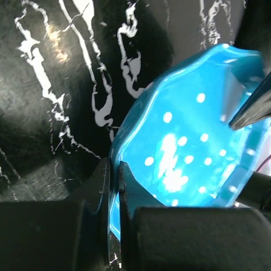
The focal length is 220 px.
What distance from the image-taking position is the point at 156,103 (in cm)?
16.3

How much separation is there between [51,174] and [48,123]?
3.7 cm

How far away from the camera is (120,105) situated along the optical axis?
18.4 centimetres

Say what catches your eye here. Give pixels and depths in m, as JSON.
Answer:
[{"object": "plate", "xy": [185, 147], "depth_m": 0.206}]

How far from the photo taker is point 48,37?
12.8 centimetres

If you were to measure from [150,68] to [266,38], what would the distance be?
9.8cm

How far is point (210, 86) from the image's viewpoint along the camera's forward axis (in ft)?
0.637

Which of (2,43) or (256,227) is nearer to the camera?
(256,227)

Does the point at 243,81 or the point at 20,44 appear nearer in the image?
the point at 20,44

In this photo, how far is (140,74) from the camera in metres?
0.192

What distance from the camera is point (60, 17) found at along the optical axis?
0.427 feet

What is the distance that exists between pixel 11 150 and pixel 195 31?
0.213 metres

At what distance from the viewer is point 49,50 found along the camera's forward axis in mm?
130

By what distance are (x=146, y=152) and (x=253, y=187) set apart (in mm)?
280

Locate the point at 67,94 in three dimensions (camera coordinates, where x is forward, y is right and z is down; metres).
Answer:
(0.146, -0.046, -0.028)

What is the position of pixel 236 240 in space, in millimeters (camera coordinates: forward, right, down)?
(31, 14, 15)

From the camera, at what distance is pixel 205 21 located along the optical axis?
0.246 meters

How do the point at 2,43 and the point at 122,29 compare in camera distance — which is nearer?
the point at 2,43
